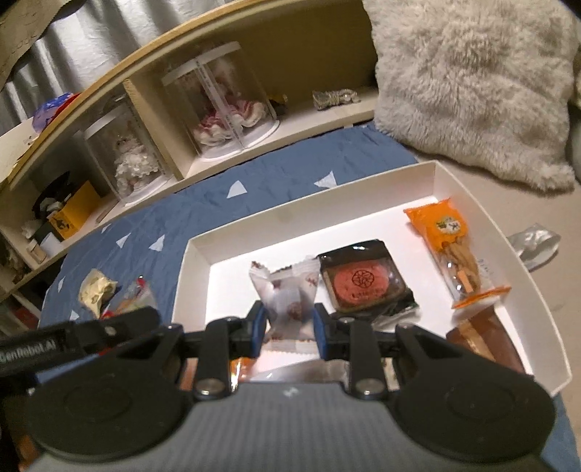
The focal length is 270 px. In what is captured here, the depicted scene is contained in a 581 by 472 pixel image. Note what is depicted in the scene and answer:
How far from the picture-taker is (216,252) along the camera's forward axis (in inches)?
13.21

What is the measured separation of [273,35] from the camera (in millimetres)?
540

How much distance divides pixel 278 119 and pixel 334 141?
0.722 ft

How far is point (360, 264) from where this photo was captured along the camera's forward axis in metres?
0.238

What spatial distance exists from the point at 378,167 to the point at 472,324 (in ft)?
0.827

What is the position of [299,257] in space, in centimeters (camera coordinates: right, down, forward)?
(0.9, 1.3, 30.7)

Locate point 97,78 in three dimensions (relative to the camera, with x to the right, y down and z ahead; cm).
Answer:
(-60.0, -51.4, 54.7)

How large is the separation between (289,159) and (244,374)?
346mm

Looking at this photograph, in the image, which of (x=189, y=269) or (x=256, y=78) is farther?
(x=256, y=78)

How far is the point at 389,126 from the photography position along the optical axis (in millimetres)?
386

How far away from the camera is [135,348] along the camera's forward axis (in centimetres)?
7.2

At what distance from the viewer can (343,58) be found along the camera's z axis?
0.596m

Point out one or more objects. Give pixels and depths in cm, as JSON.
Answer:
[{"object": "brown-printed white candy", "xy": [287, 294], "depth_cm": 13.0}, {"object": "white tray", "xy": [309, 203], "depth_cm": 30.3}]

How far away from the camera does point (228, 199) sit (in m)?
0.430

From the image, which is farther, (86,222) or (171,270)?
(86,222)

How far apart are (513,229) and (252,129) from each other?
1.620 feet

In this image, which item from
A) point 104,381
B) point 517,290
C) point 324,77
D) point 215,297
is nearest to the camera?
point 104,381

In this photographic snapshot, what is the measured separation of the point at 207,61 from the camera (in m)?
0.394
